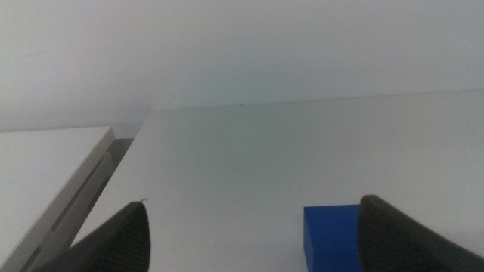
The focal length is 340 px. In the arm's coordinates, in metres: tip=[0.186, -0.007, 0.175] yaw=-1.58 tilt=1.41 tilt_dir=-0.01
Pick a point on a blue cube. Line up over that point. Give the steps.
Blue cube: at (330, 220)
Where the gripper would land: below the picture
Offset right in the picture ~ 0.066 m
Offset up in the picture ~ 0.127 m
Picture right, in the arm's axes = (cos(yaw), sin(yaw)) = (cos(-1.58), sin(-1.58)) = (-0.009, -1.000)
Picture up, in the arm's axes = (-sin(yaw), cos(yaw)) = (1.000, -0.009)
Move = offset right * picture right + offset up * picture up = 0.066 * (-0.009, -1.000) + 0.127 * (1.000, -0.009) = (0.126, -0.067) m
Goal = tip + move = (0.186, -0.007) + (0.126, -0.067) = (0.312, -0.074) m
Length of the move = sqrt(0.126**2 + (-0.067)**2) = 0.143 m
Lined up before moving (within 0.02 m)? 0.143 >= 0.02, so no
